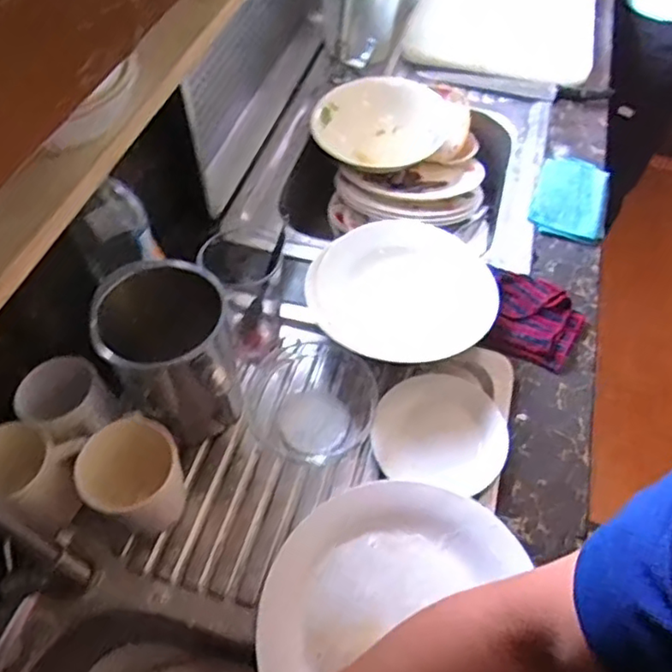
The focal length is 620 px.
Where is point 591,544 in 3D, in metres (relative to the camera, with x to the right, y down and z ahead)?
(0.135, 0.109, 0.324)

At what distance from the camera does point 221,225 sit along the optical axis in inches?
33.72

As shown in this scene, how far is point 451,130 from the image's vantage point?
994mm

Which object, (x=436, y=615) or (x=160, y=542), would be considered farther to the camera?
(x=160, y=542)

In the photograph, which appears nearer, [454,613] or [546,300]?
[454,613]

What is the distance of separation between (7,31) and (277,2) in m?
1.021

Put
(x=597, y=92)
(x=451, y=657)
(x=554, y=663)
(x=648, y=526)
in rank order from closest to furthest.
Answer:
1. (x=648, y=526)
2. (x=554, y=663)
3. (x=451, y=657)
4. (x=597, y=92)

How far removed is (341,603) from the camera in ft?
1.868

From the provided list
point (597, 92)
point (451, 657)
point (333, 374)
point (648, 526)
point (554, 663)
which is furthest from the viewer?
point (597, 92)

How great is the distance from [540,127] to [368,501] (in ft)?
2.242

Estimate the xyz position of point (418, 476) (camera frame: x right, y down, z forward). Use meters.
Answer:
(0.086, 0.146, 0.650)

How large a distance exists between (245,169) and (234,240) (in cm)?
20.1

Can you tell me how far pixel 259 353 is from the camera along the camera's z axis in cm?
73.5

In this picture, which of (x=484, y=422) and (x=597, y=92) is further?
(x=597, y=92)

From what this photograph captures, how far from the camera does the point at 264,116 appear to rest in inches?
40.37

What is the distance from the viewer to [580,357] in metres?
0.731

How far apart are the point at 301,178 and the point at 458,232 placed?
0.264 meters

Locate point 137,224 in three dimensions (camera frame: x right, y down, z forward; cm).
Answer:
(-20.3, -11.5, 64.1)

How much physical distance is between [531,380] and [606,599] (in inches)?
17.77

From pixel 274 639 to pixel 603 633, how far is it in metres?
0.340

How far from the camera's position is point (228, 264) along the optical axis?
791 millimetres

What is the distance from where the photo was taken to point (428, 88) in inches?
39.34

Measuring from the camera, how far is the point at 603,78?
1027mm
